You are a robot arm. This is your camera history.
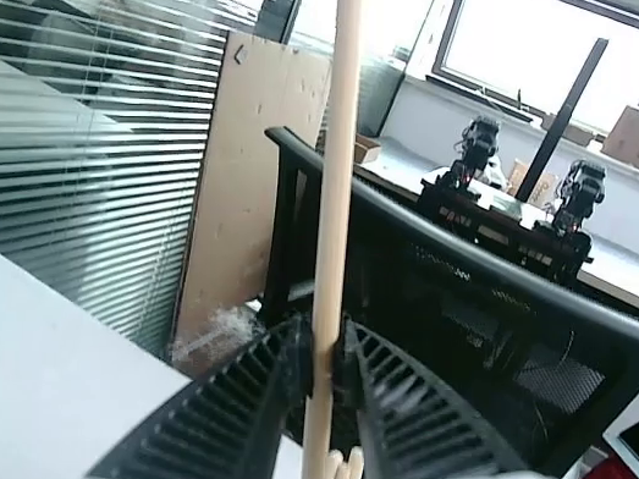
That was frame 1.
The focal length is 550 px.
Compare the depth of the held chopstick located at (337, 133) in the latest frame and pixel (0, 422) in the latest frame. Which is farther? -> pixel (0, 422) in the latest frame
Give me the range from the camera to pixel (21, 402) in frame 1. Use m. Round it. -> 0.41
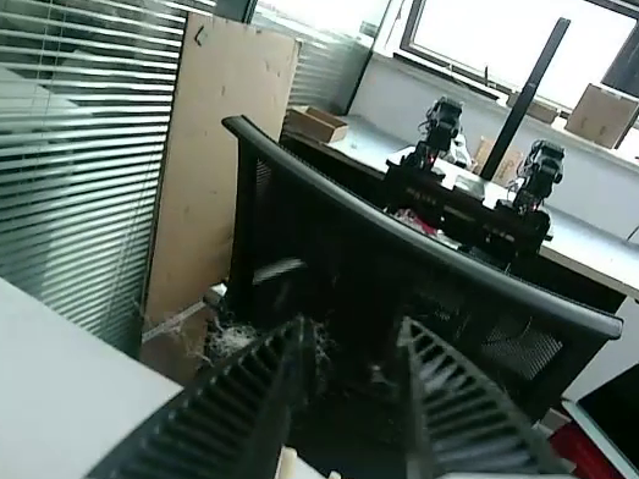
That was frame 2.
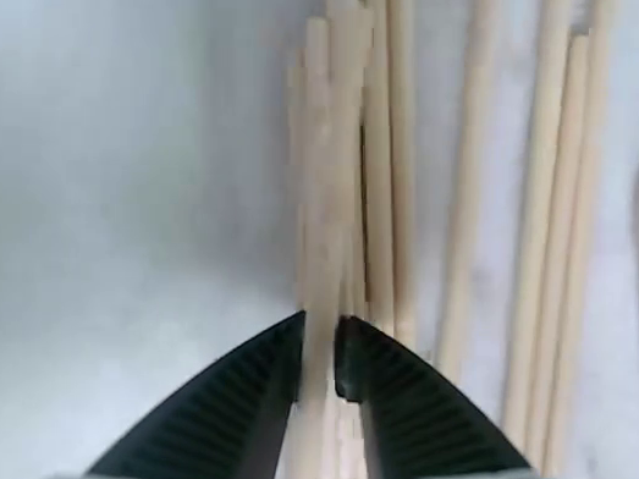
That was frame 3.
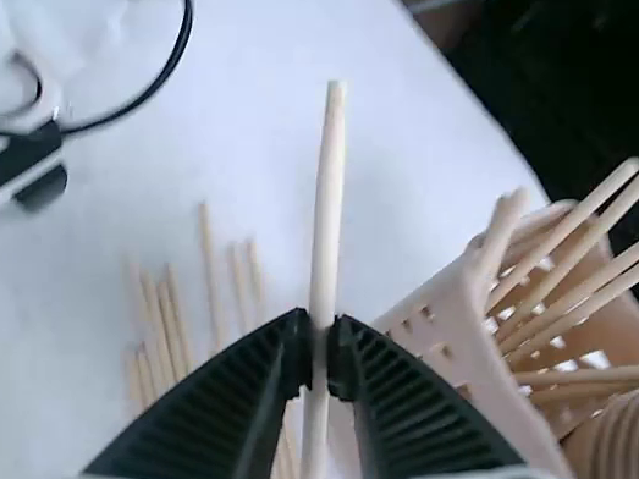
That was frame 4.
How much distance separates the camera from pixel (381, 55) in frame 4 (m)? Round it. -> 0.42
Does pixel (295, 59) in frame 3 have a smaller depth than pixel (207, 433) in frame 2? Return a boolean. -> False
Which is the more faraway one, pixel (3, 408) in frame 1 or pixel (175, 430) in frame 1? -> pixel (3, 408) in frame 1
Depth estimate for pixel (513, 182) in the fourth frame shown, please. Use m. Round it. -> 0.42
